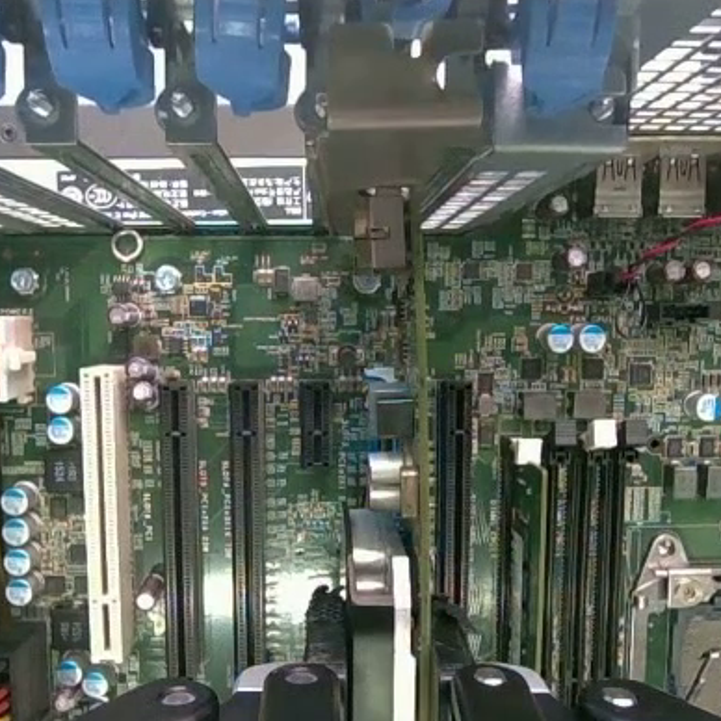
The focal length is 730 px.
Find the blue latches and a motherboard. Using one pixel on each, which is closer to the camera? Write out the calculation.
Blue latches: at (103, 39), depth ~ 9.1 cm
Motherboard: at (642, 311), depth ~ 21.7 cm
Depths: 9.1 < 21.7
Answer: blue latches
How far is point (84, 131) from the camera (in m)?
0.108
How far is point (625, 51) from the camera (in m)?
0.106
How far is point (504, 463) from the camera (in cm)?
22.1
